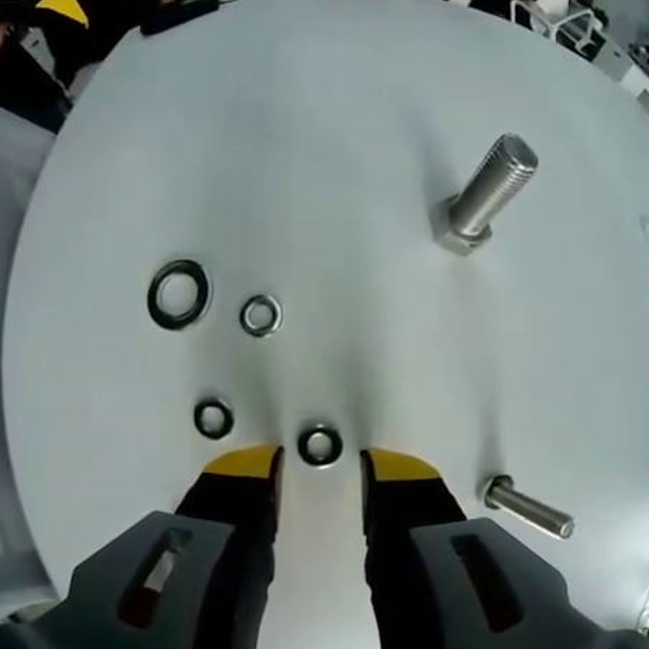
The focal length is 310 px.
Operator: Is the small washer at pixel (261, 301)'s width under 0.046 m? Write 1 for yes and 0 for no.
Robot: 1
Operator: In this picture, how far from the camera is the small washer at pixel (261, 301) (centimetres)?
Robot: 13.5 cm
